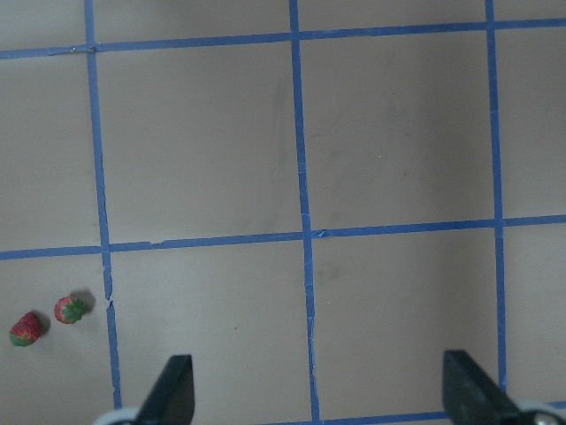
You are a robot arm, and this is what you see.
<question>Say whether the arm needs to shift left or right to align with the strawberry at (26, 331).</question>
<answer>left</answer>
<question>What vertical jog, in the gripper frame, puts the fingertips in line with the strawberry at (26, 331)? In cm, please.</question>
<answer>down 11.0 cm</answer>
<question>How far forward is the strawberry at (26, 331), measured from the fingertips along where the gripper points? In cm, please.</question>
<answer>approximately 29.9 cm</answer>
